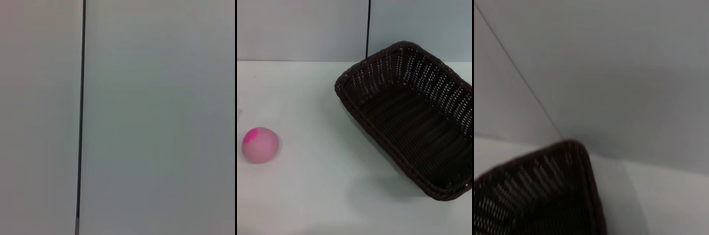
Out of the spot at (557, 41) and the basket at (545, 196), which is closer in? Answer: the spot at (557, 41)
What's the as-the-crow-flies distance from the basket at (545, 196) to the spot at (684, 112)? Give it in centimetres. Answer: 29.9 centimeters
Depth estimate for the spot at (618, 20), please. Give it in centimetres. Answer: 30.9 centimeters
